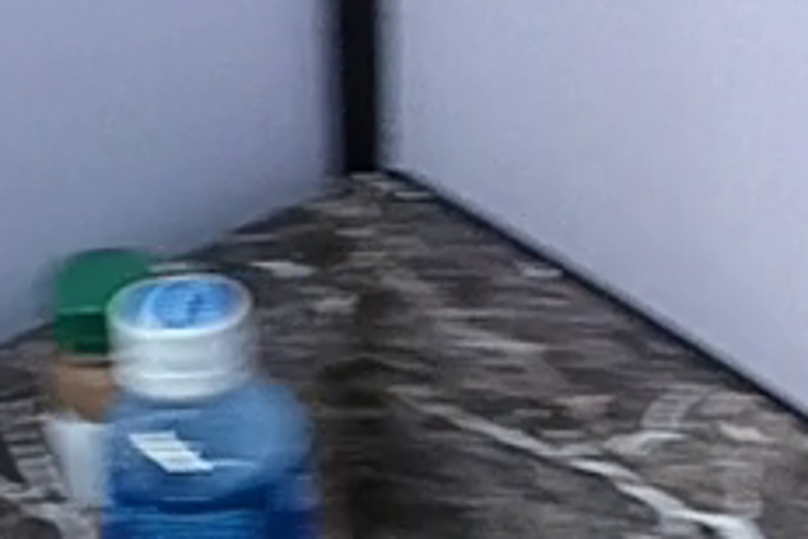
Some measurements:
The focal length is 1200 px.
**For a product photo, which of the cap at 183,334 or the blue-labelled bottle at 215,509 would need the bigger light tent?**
the blue-labelled bottle

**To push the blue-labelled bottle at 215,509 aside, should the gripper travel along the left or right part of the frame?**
left

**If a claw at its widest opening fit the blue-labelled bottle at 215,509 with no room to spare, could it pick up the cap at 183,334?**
yes

